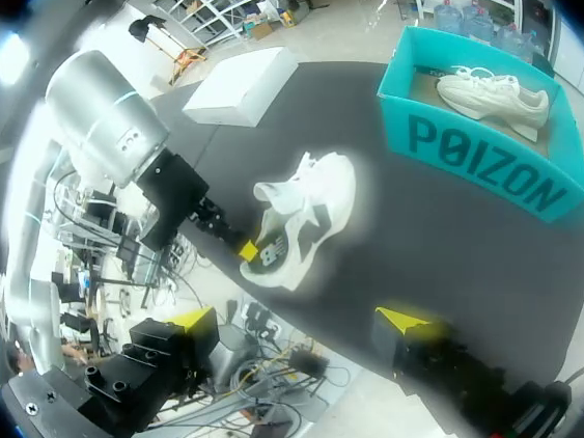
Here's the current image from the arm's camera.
1. Please verify whether the lens is less than 0.2 metres from the shoe at 305,219. Answer yes or no.
no
2. Depth to the shoebox at 471,162, please. Tell me briefly.
Estimated at 0.267 metres.
3. What's the distance between the spot at pixel 256,127 and the shoe at 305,219? Answer in a sentence.
It's about 0.396 metres.
